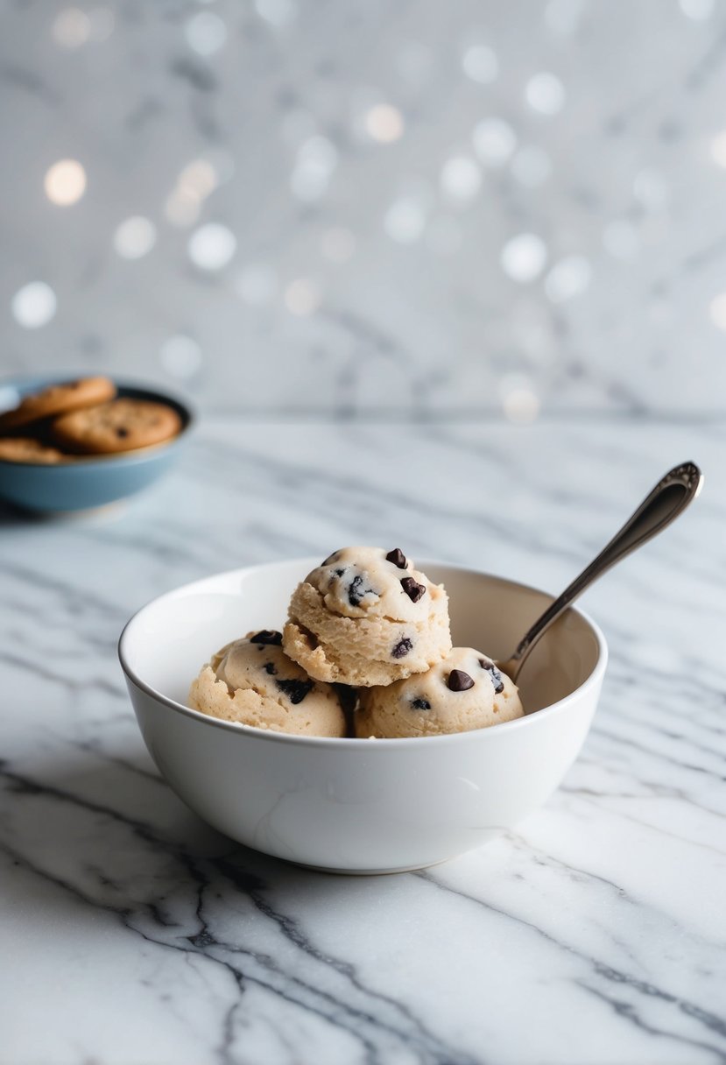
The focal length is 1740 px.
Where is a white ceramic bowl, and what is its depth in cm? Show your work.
Position in the image: (362, 775)
Endpoints: (137, 715), (583, 737)
Span in the image = √((583 - 137)² + (737 - 715)²) = 447 px
True span ≈ 13.4 cm
Depth = focal length · true span / span in the image = 1740 · 13.4 / 447 = 52.2 cm
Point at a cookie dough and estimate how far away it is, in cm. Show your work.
Position in the image: (366, 617)
Endpoints: (285, 626), (447, 614)
Span in the image = √((447 - 285)² + (626 - 614)²) = 162 px
True span ≈ 5.1 cm
Depth = focal length · true span / span in the image = 1740 · 5.1 / 162 = 54.8 cm
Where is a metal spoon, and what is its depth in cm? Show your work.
Position in the image: (616, 550)
Endpoints: (502, 669), (697, 467)
Span in the image = √((697 - 502)² + (669 - 467)²) = 281 px
True span ≈ 9.7 cm
Depth = focal length · true span / span in the image = 1740 · 9.7 / 281 = 60.1 cm
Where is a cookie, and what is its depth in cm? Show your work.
Position in the image: (116, 426)
Endpoints: (53, 433), (180, 419)
Span in the image = √((180 - 53)² + (433 - 419)²) = 128 px
True span ≈ 6.2 cm
Depth = focal length · true span / span in the image = 1740 · 6.2 / 128 = 84.3 cm
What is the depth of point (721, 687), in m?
0.671
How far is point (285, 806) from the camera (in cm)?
51.1
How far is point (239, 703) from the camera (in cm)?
55.3
